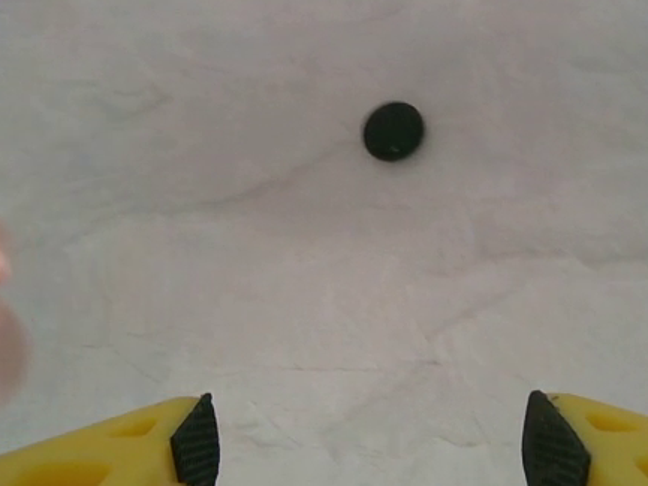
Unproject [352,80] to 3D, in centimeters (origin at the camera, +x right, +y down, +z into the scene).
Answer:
(2.4, -13.9, 49.3)

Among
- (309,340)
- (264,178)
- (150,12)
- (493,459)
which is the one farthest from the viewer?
(150,12)

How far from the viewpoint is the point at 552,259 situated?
0.384 m

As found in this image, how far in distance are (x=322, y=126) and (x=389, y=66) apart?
76mm

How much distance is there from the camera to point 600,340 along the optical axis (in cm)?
35.7

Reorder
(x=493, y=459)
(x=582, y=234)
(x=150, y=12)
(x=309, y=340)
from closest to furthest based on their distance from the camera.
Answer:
(x=493, y=459)
(x=582, y=234)
(x=309, y=340)
(x=150, y=12)

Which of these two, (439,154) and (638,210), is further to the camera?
(439,154)

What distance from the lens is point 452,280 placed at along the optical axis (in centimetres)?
40.4

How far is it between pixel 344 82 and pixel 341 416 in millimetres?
269

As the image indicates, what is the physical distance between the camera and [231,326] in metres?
0.452

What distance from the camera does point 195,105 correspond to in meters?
0.545

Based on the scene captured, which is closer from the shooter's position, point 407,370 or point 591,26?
point 407,370

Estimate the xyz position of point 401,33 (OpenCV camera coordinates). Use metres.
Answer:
(0.067, -0.180, 0.492)

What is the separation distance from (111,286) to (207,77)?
21.0 cm

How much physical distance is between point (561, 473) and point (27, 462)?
0.216ft

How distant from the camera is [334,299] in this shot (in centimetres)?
43.0

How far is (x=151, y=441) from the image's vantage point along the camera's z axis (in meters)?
0.077

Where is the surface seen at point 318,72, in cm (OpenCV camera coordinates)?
(-0.5, -15.0, 50.9)

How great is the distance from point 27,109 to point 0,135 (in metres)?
0.038

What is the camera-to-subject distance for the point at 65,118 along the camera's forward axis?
601 millimetres

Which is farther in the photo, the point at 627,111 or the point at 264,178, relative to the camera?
the point at 264,178

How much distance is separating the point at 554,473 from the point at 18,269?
22.08 inches

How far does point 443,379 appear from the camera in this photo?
0.384 meters
